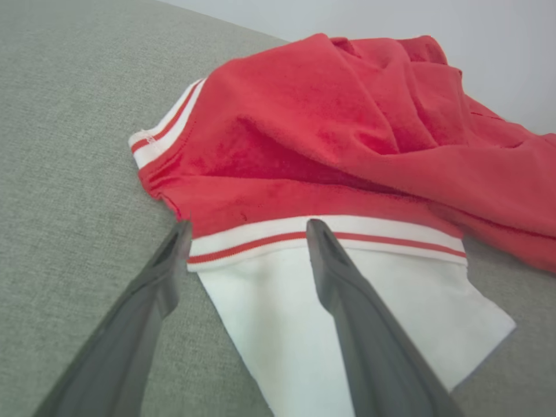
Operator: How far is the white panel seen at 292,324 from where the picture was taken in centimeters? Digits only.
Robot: 13.3
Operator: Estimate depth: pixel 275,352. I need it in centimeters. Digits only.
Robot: 12.6
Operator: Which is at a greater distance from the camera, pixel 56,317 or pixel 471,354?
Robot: pixel 471,354
